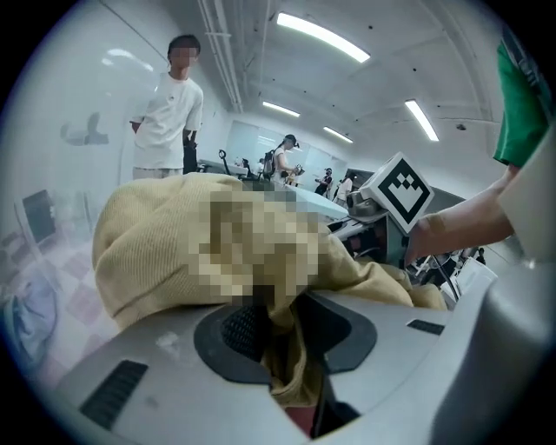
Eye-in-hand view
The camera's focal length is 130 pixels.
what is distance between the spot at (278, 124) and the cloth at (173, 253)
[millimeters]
5235mm

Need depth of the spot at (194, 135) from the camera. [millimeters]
1801mm

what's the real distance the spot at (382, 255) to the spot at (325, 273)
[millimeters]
86mm

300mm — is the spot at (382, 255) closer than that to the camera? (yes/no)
Yes

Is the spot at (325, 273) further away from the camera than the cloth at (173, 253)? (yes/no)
Yes

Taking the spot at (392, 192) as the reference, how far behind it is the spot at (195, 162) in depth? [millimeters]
2315mm

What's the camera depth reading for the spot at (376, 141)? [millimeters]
3392mm

